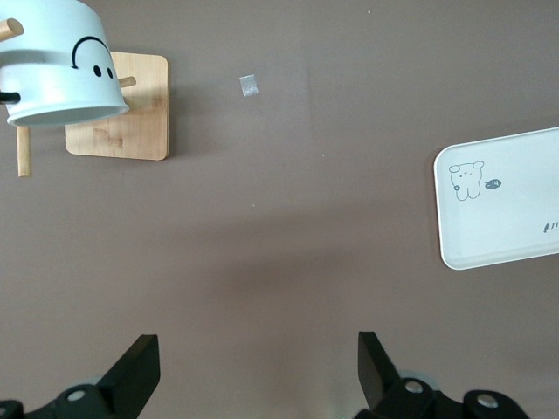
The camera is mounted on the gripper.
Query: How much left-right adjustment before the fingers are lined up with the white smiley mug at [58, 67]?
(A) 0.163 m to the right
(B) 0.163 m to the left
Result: (B) 0.163 m to the left
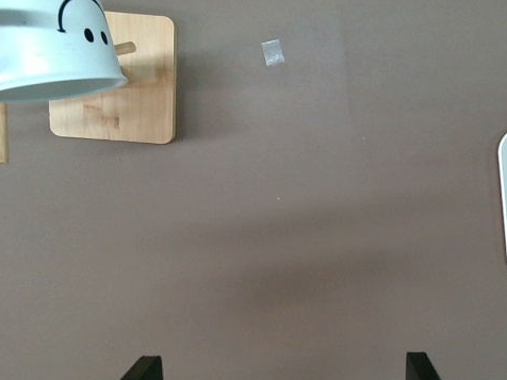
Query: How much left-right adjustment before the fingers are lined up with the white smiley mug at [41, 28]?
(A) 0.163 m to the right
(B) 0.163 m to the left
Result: (B) 0.163 m to the left
